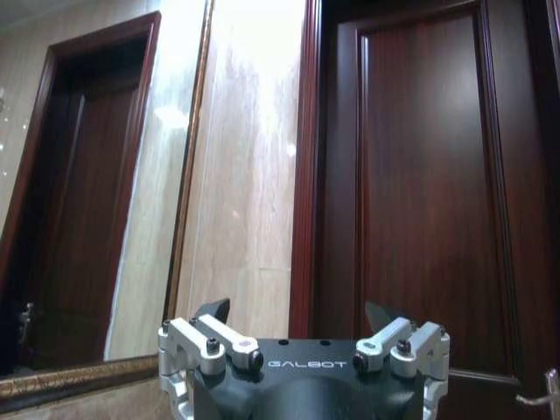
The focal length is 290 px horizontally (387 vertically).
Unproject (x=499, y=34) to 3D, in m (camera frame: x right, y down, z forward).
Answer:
(0.698, -0.432, 0.923)

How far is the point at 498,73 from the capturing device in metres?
0.90

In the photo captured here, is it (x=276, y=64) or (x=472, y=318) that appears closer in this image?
(x=472, y=318)

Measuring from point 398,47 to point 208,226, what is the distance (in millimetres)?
846

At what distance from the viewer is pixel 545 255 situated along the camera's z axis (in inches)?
30.12

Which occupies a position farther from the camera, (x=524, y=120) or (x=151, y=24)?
(x=151, y=24)

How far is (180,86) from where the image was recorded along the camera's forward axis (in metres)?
1.20

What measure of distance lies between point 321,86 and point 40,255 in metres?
1.45

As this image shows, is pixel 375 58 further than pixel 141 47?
No

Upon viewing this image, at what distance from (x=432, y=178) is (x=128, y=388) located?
38.96 inches

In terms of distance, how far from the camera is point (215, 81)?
1.16m

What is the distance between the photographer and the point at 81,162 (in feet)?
4.68

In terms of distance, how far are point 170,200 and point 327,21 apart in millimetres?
815

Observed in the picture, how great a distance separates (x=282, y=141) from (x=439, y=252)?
57.1 centimetres

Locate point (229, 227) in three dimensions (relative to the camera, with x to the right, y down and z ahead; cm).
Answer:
(-19.2, 3.9, 101.0)

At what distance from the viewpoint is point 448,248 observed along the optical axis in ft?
2.79

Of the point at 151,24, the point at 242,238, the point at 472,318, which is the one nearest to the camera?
the point at 472,318

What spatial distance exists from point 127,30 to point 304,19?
875 mm

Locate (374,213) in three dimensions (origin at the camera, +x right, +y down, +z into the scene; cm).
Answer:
(29.8, 0.4, 94.4)

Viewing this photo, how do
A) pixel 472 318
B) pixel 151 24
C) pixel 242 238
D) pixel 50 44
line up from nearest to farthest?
1. pixel 472 318
2. pixel 242 238
3. pixel 151 24
4. pixel 50 44

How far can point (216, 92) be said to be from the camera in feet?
3.75

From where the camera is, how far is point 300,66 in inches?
39.69

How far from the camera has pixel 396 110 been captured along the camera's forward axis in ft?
3.25
